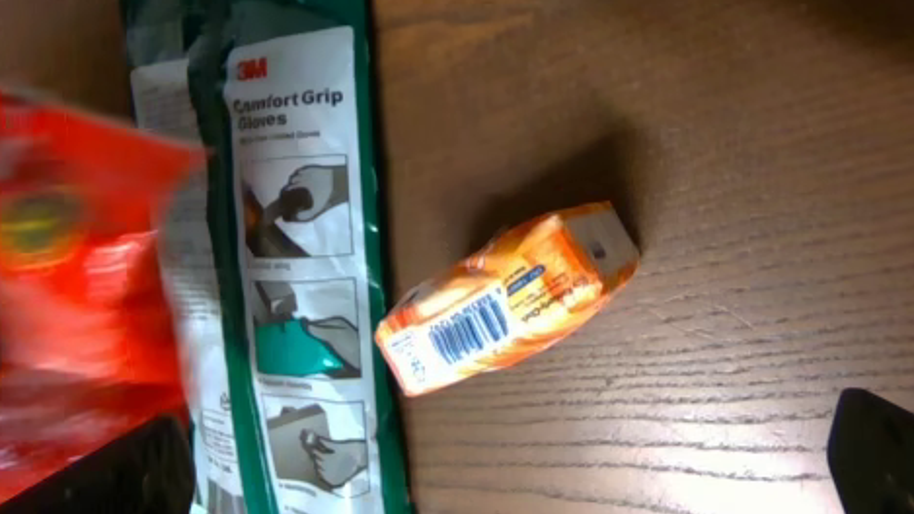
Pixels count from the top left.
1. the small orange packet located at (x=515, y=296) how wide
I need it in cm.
3.3
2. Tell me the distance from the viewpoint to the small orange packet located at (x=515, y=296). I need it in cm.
17.2
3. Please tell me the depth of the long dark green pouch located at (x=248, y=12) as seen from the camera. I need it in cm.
25.3
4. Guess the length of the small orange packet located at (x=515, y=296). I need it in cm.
8.3
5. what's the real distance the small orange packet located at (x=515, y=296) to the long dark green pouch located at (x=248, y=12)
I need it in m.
0.169
